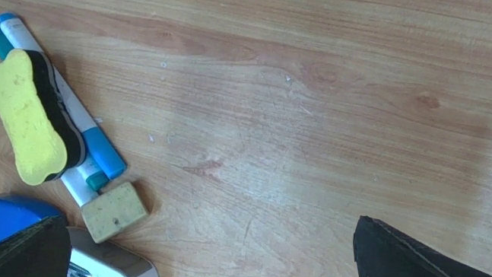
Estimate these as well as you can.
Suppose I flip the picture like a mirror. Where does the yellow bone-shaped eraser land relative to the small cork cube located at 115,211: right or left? Right.
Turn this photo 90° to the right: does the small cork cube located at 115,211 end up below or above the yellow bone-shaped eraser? Below.
